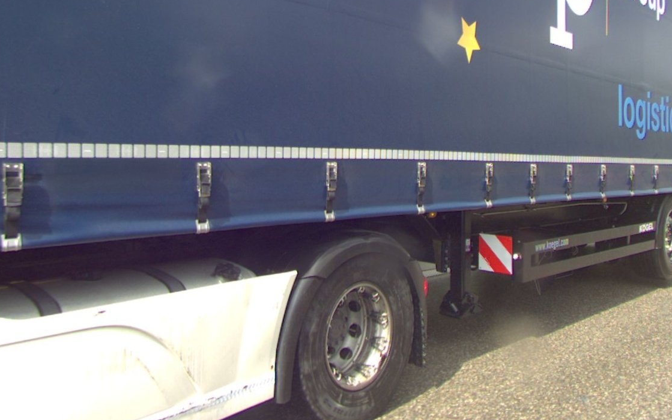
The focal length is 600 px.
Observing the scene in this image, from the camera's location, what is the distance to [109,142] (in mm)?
2131

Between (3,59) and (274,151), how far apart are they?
1200 mm

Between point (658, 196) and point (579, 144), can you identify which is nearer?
point (579, 144)

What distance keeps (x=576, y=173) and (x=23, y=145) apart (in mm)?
4537

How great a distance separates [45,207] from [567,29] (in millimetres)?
4522

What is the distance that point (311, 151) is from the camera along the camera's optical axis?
9.40 ft

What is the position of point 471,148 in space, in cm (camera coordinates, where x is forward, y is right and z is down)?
(412, 89, -41)

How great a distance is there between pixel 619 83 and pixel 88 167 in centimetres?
533

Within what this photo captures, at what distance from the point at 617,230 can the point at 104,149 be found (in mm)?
5369

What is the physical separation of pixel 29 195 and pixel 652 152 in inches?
247

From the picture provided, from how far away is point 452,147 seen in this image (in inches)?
154

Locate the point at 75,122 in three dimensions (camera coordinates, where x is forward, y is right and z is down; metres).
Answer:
(2.11, -0.97, -0.31)

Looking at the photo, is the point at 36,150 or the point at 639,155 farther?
the point at 639,155

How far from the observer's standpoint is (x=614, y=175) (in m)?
6.01

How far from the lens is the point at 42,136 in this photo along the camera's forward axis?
2045 millimetres

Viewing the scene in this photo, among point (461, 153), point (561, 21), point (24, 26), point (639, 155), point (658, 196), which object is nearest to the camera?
point (24, 26)

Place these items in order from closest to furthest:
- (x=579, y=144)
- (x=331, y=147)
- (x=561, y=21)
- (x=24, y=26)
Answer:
(x=24, y=26) → (x=331, y=147) → (x=561, y=21) → (x=579, y=144)

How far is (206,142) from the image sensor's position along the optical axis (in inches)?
96.8

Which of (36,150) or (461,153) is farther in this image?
(461,153)

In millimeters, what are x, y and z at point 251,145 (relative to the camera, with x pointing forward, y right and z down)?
(2606, -374, -277)

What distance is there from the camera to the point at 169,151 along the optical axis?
2.33 metres

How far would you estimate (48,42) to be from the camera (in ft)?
6.58

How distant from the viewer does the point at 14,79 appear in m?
1.99
